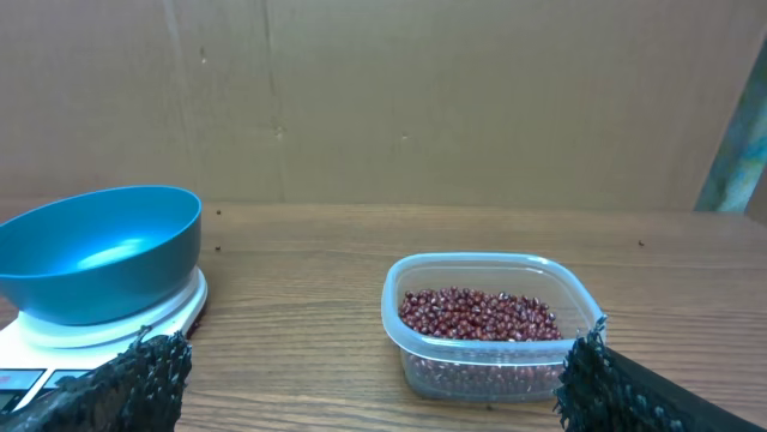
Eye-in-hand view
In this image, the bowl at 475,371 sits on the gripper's right.
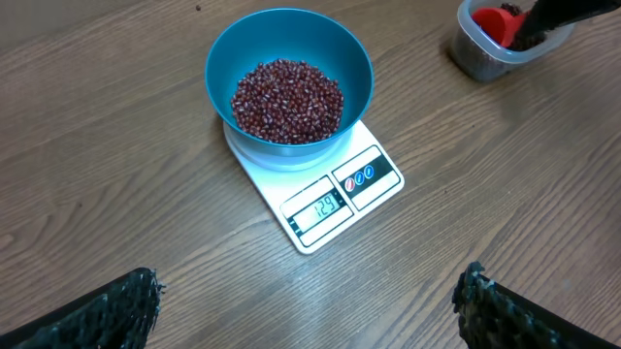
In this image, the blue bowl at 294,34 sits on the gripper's left.
